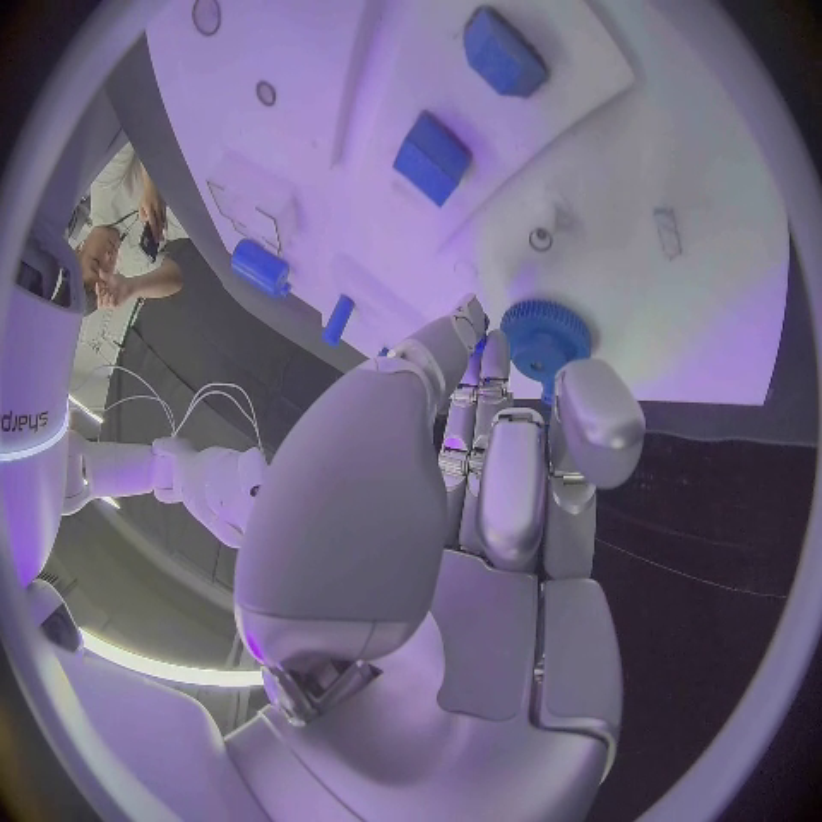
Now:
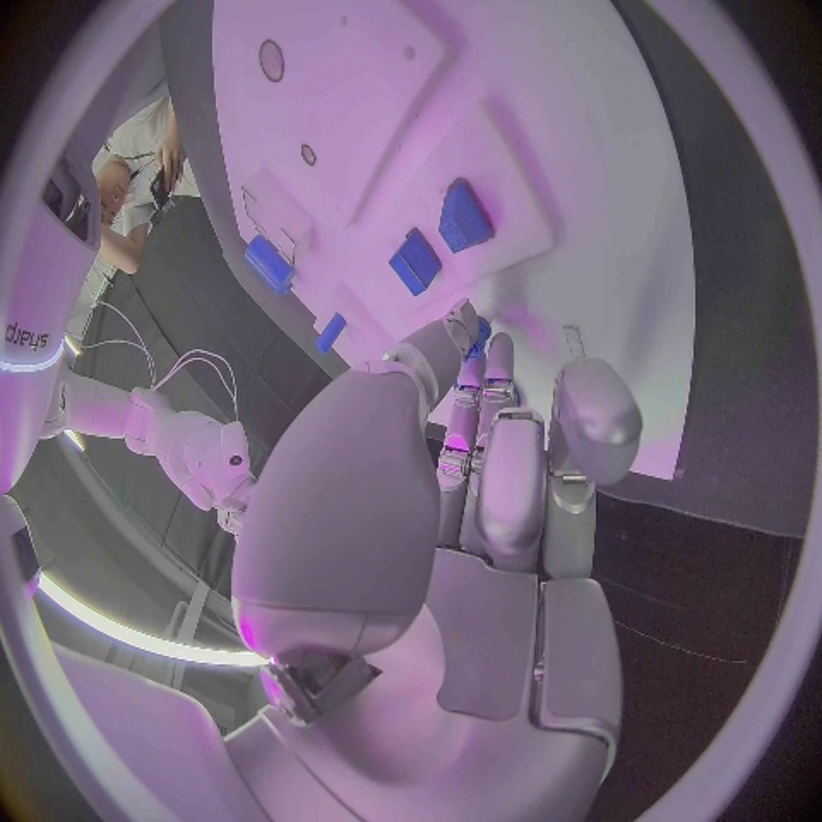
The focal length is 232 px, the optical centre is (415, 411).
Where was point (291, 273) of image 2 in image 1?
[285, 269]
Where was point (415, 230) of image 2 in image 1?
[424, 114]
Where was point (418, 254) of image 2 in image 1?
[435, 141]
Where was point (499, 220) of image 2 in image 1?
[552, 51]
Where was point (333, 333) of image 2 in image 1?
[340, 320]
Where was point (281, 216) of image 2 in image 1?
[254, 194]
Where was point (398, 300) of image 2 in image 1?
[413, 246]
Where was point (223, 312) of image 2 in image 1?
[237, 344]
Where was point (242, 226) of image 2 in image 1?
[224, 236]
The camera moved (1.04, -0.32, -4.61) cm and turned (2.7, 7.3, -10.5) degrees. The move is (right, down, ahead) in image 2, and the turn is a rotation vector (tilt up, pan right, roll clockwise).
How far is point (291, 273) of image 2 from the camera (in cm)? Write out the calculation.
In image 1: (285, 269)
Lens distortion: too large to triangulate
Estimated depth ≈ 24.5 cm
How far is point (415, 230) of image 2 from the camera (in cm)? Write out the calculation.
In image 1: (424, 114)
Lens distortion: too large to triangulate
Estimated depth ≈ 10.6 cm
